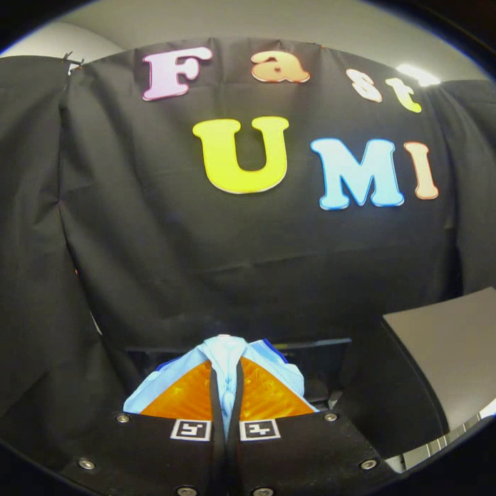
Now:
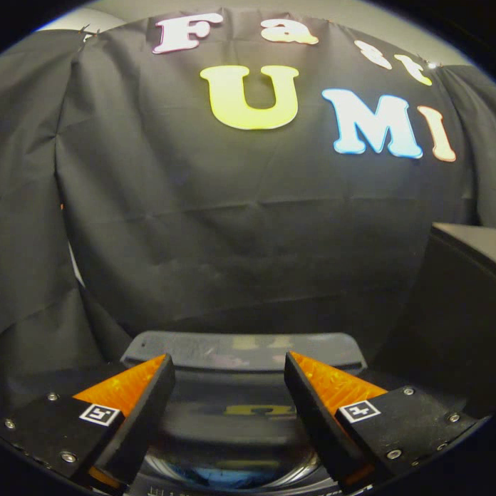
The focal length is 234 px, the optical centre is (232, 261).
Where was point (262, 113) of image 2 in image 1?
[254, 176]
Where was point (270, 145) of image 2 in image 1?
[261, 207]
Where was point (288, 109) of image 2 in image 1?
[278, 169]
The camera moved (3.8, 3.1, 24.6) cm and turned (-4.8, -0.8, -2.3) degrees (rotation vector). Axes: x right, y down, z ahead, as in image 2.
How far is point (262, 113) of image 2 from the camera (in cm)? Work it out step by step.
Same point in image 1: (254, 176)
Lens distortion: too large to triangulate
Depth ≈ 46.7 cm
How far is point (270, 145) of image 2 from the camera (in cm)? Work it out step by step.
Same point in image 1: (261, 207)
Lens distortion: too large to triangulate
Depth ≈ 50.3 cm
